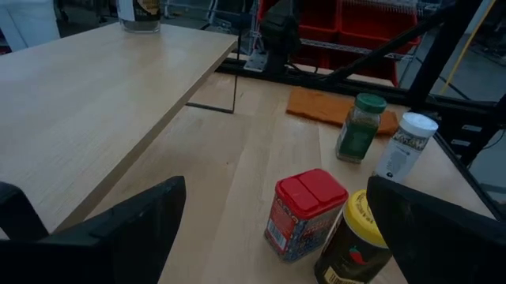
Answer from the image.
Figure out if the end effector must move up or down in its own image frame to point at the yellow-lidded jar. down
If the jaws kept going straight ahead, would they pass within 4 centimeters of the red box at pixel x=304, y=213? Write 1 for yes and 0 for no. 0
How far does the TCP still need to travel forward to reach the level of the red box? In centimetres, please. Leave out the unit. 9.5
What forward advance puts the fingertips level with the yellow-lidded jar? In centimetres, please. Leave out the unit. 6.6
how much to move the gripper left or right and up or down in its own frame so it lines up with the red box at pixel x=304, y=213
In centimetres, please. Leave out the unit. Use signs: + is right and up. 3.4, -7.9
